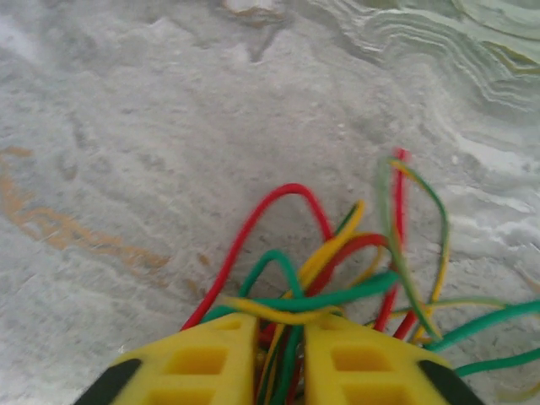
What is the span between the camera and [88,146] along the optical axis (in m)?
0.095

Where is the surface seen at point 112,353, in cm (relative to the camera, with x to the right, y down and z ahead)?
(-5.0, 4.6, 10.1)

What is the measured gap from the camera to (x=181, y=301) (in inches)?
4.02

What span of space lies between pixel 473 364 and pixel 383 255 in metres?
0.055

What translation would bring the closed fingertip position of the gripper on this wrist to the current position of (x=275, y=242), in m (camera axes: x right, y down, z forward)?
(-0.001, -0.023, 0.011)

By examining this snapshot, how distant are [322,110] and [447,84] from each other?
0.043m

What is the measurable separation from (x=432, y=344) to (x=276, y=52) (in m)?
0.110

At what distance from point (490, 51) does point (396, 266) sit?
7.8 cm

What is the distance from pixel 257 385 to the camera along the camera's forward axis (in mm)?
92

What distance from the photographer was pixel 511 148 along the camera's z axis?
11.2 cm

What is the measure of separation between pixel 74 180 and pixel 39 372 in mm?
59

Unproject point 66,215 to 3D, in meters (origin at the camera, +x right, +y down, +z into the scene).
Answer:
(-0.061, 0.004, 0.096)

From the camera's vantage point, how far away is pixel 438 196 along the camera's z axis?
4.34 inches

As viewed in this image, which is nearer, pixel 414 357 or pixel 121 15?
pixel 414 357

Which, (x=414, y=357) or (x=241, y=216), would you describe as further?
(x=241, y=216)

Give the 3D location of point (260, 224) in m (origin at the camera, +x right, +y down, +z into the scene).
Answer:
(-0.004, 0.007, 0.103)

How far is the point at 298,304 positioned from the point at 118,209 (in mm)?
59

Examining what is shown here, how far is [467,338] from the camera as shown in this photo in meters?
0.116

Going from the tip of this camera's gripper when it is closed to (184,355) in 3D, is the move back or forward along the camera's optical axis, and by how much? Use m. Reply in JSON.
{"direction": "back", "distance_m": 0.022}

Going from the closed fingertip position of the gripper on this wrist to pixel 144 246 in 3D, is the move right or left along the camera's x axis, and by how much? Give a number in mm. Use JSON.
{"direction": "left", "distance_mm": 40}

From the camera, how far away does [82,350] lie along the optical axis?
99mm

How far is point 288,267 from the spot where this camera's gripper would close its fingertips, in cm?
1.7

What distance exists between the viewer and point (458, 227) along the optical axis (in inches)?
4.42

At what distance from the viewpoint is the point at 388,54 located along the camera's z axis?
0.104 meters

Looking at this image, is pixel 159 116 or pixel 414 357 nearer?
pixel 414 357
